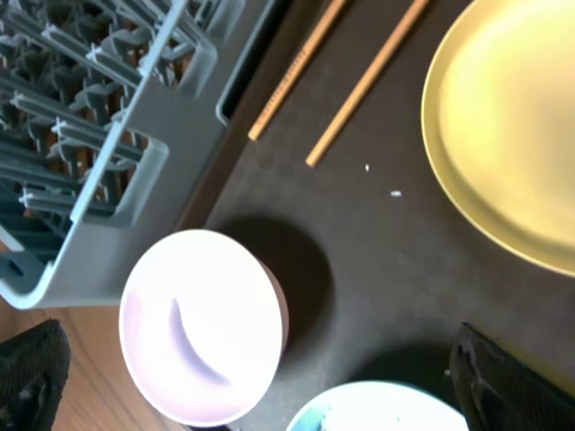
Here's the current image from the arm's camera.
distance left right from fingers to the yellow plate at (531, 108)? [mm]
157 mm to the right.
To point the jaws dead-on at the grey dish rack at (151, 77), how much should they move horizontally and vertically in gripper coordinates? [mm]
60 mm to the left, then 50 mm up.
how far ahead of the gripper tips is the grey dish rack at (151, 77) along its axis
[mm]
159 mm.
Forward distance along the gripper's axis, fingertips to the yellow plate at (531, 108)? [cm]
15.6 cm.
